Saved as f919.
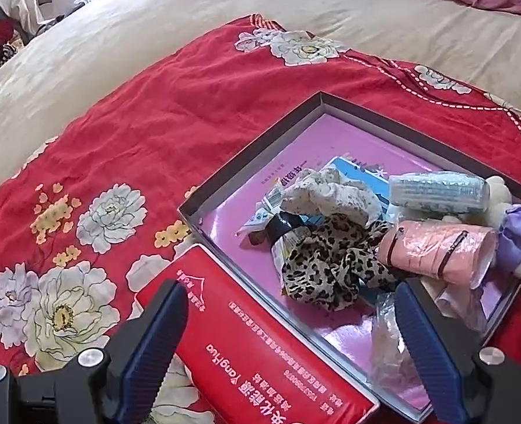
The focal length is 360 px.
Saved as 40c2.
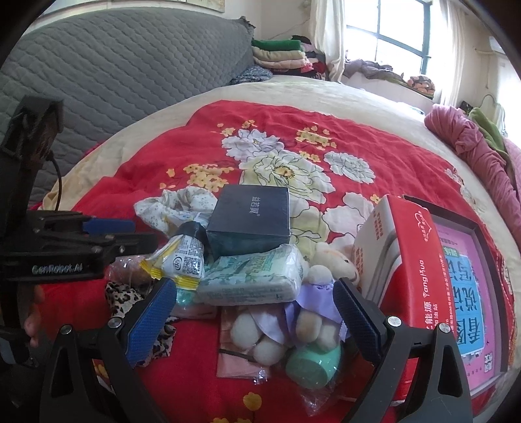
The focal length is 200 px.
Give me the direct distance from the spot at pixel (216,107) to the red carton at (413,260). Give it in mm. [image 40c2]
599
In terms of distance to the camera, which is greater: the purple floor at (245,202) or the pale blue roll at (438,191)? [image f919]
purple floor
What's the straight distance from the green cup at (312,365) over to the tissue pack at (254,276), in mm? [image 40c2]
83
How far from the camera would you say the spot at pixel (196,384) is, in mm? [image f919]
215
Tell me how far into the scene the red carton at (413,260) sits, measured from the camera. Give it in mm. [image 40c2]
117
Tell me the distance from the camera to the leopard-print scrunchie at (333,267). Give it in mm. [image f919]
276
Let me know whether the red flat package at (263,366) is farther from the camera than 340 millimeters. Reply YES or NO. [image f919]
NO
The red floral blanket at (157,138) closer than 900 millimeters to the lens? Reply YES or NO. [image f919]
YES
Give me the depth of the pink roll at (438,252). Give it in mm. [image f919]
213
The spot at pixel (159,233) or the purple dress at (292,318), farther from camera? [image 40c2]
spot at pixel (159,233)
